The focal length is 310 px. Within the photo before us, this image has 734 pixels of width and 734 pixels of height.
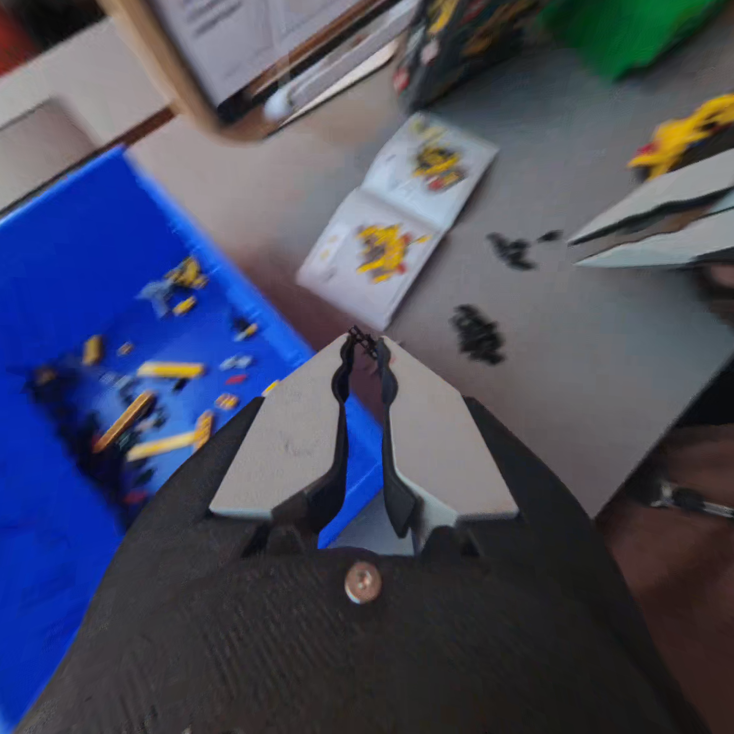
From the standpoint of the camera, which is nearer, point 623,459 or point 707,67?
point 623,459

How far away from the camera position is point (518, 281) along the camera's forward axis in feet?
1.000

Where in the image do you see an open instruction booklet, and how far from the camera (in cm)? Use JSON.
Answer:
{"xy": [397, 222], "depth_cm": 30.0}

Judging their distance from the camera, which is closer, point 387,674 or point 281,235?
point 387,674

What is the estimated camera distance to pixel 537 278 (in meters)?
0.306

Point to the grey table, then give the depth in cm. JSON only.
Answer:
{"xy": [576, 357], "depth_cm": 28.9}

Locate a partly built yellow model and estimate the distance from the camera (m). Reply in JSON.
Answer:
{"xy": [683, 135], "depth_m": 0.291}

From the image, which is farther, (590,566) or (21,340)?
(21,340)

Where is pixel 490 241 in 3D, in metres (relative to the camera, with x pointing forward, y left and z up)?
(0.314, -0.126, 0.128)

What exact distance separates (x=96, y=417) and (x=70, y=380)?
0.044 m

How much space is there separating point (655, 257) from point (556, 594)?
265 mm

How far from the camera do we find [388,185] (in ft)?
1.036

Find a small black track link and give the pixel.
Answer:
[363, 341]

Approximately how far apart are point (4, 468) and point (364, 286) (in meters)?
0.298

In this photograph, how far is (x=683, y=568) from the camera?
0.236 meters

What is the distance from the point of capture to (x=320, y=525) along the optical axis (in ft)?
0.244

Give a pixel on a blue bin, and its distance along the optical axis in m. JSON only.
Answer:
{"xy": [51, 278], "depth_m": 0.234}

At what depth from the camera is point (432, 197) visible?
12.19 inches

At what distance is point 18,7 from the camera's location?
4.256ft

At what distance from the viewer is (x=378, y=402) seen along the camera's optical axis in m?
0.278

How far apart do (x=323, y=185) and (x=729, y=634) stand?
481 mm

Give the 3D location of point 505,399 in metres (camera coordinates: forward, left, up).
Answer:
(0.280, -0.126, -0.030)
